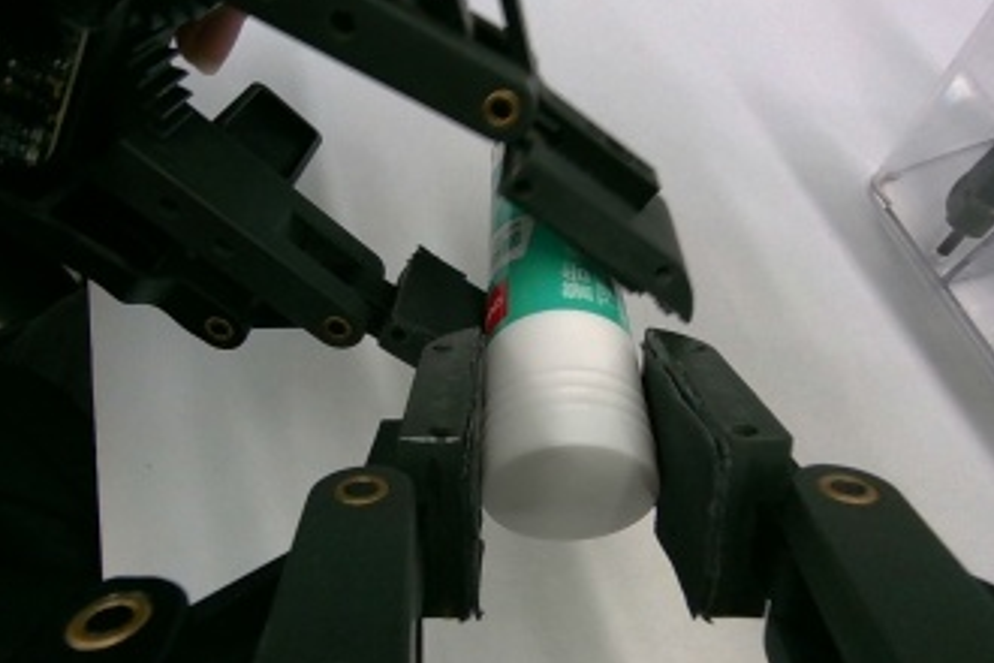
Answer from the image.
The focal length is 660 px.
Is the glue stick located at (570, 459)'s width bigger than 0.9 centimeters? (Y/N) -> Y
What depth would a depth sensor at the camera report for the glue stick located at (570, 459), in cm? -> 7.5 centimeters
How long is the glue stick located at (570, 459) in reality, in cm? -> 4.1 centimeters
